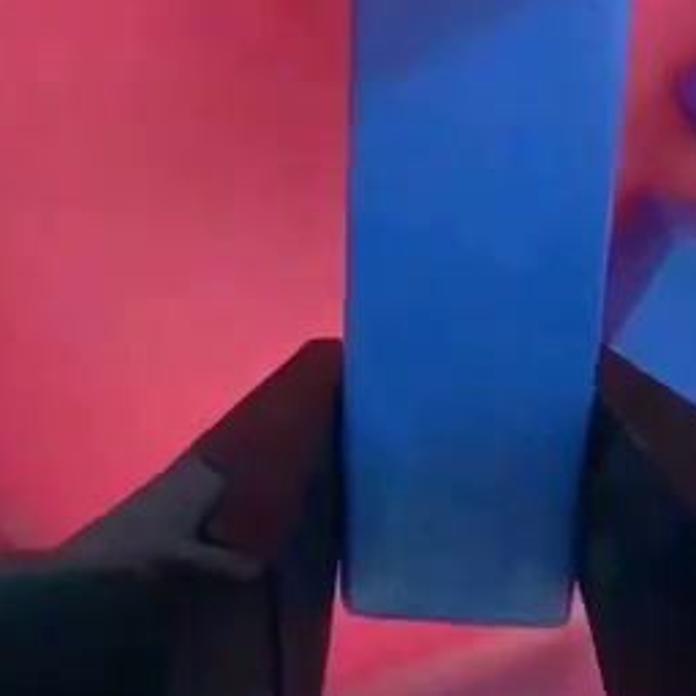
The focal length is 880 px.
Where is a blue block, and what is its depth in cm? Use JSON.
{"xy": [488, 169], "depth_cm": 8.0}
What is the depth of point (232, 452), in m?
0.074
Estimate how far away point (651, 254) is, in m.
0.130
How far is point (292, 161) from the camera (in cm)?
13.8
